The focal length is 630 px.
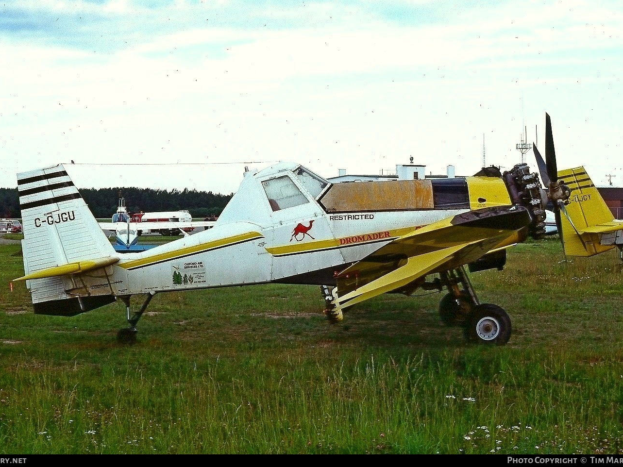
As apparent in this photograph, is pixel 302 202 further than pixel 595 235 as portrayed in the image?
No

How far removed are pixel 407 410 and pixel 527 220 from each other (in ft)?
15.1

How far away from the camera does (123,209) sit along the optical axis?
1893 inches

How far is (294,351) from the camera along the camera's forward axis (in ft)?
32.9

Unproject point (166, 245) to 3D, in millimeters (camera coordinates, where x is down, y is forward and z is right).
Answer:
(216, 10950, -2525)

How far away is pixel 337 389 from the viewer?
7178 mm

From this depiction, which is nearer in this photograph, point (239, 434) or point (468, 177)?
point (239, 434)

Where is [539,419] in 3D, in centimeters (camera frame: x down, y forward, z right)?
(176, 600, 216)

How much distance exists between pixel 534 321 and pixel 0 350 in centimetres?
963

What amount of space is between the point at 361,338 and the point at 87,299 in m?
4.82

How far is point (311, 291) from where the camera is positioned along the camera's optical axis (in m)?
18.5

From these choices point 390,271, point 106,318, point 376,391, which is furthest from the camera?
point 106,318

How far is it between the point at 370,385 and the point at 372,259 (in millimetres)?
2994

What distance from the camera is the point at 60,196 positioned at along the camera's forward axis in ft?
34.9

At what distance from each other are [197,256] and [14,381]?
12.3 feet

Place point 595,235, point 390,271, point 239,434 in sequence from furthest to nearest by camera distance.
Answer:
point 595,235 → point 390,271 → point 239,434

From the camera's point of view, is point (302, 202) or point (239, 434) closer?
point (239, 434)

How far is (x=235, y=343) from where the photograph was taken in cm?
1079

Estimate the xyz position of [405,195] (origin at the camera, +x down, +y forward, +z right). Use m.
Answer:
(-0.63, 10.63, 1.58)

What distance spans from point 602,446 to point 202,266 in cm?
704

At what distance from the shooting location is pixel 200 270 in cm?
1074

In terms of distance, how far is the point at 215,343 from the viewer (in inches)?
428

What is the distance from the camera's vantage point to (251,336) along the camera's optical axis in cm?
1155
